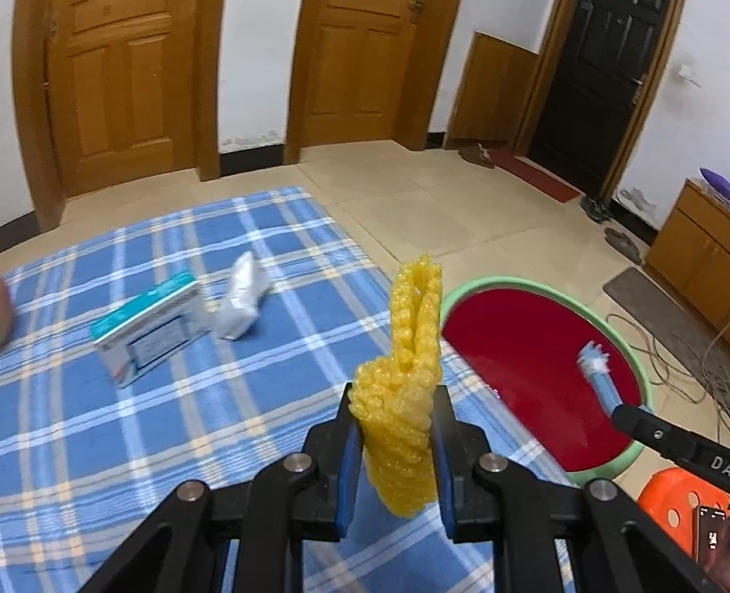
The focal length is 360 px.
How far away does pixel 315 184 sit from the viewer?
1679mm

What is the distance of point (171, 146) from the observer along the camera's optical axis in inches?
61.36

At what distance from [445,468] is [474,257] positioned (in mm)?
1388

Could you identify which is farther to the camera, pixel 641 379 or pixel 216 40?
pixel 216 40

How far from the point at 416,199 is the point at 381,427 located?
168.5 cm

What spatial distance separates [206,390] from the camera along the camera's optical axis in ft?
0.734

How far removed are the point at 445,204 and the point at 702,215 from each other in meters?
1.339

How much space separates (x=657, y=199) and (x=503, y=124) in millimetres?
1303

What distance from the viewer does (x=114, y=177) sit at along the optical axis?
147.6 centimetres

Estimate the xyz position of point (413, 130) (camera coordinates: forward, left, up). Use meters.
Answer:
(2.172, -0.295, 1.089)

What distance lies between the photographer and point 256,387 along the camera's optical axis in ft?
0.763

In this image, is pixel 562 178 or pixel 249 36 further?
pixel 562 178

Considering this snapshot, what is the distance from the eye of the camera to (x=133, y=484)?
0.164 metres

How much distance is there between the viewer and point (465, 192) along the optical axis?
6.045 ft

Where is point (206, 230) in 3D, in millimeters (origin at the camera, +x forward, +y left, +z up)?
(361, 173, 71)

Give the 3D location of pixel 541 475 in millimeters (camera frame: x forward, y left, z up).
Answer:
(200, -117, -121)

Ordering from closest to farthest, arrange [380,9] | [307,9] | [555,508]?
[555,508] < [307,9] < [380,9]

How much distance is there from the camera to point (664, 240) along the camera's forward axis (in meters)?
1.363

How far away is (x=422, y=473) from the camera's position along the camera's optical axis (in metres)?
0.106

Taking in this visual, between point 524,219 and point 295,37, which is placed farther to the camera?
point 524,219

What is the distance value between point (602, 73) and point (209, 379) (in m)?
2.895

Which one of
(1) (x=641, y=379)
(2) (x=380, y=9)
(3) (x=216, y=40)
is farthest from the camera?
(2) (x=380, y=9)

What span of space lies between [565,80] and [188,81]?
2.558 m
